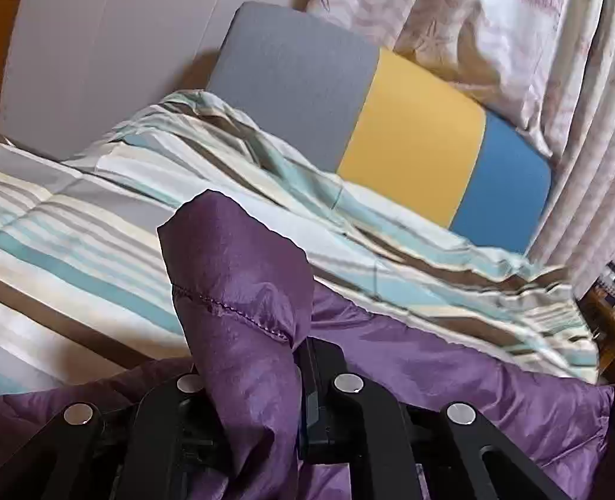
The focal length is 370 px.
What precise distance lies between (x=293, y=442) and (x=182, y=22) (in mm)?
1280

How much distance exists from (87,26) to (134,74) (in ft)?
0.940

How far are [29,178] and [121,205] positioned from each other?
0.113 m

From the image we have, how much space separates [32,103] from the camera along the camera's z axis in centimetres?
108.0

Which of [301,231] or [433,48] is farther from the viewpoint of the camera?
[433,48]

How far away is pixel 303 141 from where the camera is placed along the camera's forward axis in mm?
878

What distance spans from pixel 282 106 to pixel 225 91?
14.7cm

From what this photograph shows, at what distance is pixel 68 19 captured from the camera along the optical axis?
0.935m

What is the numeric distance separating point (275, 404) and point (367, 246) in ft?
2.235

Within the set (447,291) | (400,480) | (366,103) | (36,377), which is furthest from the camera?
(366,103)

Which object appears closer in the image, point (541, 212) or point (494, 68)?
point (494, 68)

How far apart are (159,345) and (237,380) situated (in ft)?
0.631

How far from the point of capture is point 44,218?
273mm

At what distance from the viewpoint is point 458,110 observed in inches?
37.11

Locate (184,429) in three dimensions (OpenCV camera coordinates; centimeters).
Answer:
(-2.5, 3.9, 6.9)

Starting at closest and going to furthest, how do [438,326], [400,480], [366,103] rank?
[400,480] → [438,326] → [366,103]

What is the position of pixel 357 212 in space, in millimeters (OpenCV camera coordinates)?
(120, -87, 871)

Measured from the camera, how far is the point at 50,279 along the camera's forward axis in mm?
231

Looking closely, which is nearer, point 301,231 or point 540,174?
point 301,231

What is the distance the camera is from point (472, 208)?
1.021m

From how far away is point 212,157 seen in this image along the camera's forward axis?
622 mm

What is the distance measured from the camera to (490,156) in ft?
3.241

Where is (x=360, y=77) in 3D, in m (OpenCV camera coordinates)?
(0.144, -0.436, 0.858)
